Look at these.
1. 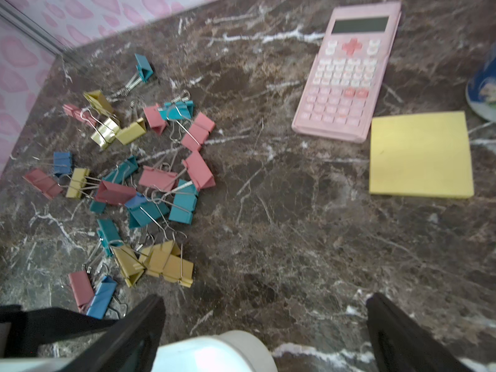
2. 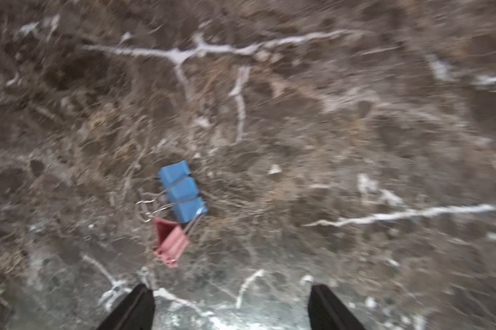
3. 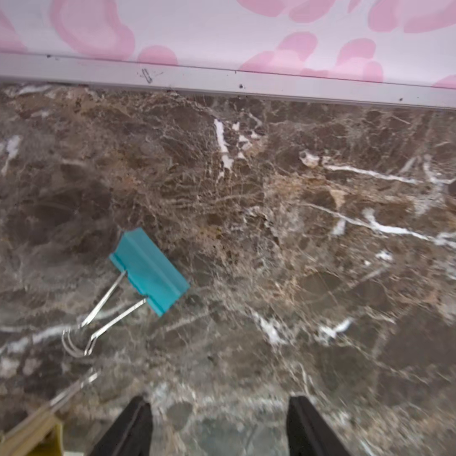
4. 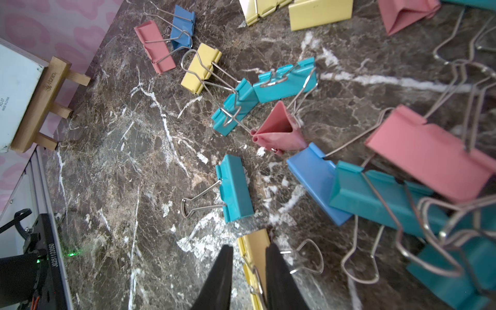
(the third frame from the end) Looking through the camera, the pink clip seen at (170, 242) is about 18.7 centimetres away.
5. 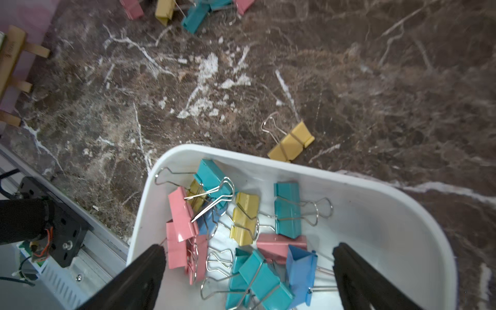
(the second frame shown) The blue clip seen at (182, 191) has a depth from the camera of 21.5 centimetres.
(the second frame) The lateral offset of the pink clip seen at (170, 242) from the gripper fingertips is 4.8 centimetres to the left.
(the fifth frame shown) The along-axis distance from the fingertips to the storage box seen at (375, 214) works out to 6.2 centimetres.
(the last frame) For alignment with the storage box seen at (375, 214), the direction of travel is right.
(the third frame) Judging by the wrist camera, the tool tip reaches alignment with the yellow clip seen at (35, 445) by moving down.
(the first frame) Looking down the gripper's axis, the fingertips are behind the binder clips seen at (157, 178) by 20.1 centimetres.
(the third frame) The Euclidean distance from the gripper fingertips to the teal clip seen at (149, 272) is 10.2 centimetres.
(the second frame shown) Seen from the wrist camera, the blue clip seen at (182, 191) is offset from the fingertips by 4.5 centimetres to the left.
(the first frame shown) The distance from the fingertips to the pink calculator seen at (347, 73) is 23.8 centimetres.
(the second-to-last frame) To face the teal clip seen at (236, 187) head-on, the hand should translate 0.9 centimetres to the left and 0.2 centimetres up.
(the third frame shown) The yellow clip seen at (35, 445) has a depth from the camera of 12.9 centimetres.
